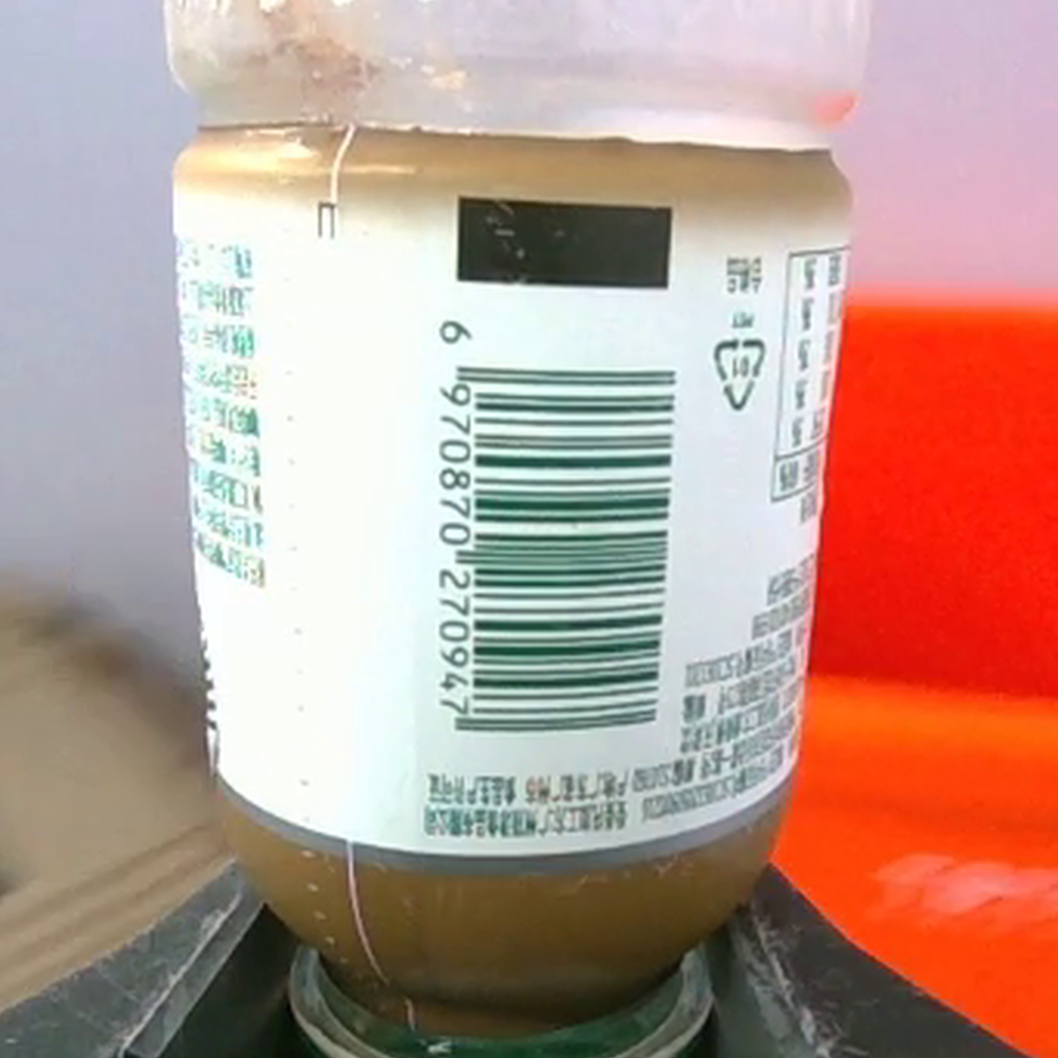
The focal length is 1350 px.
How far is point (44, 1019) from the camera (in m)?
0.092
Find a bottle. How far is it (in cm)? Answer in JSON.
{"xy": [511, 205], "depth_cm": 8.1}
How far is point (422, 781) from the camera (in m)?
0.093
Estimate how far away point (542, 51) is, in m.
0.080
